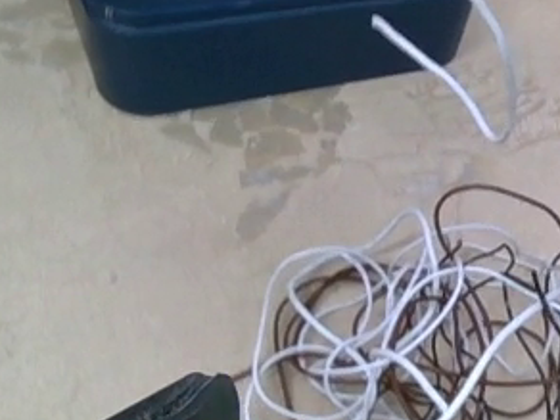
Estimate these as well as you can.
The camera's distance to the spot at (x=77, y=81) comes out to 410 millimeters.
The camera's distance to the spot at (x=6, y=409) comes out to 321 millimeters.
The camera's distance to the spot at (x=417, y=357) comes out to 334 millimeters.
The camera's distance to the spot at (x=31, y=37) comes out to 423 millimeters.
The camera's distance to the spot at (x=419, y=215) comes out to 378 millimeters.
